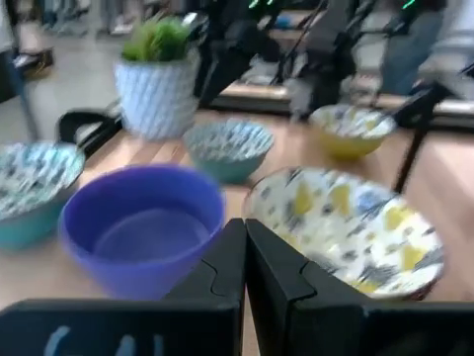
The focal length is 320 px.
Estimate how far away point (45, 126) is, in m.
2.73
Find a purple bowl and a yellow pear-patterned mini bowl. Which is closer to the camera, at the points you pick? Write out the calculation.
Purple bowl: at (141, 223), depth ≈ 28.9 cm
Yellow pear-patterned mini bowl: at (350, 223), depth ≈ 24.6 cm
Compare the depths: 24.6 < 28.9
Closer to the camera: yellow pear-patterned mini bowl
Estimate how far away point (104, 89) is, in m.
3.54
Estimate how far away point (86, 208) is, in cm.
25.6
